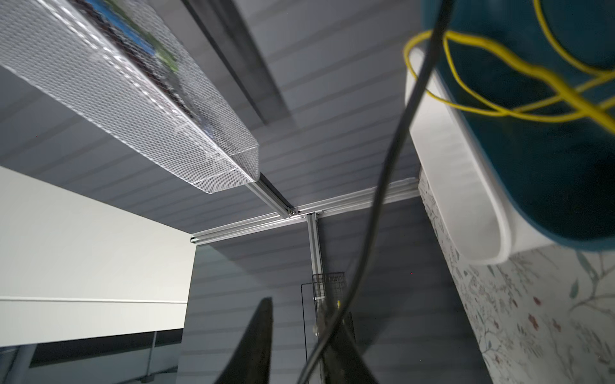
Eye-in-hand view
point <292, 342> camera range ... 675 mm
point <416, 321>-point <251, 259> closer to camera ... point <416, 321>
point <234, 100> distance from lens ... 411 mm
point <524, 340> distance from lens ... 309 mm
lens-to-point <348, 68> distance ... 377 mm
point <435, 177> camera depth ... 338 mm
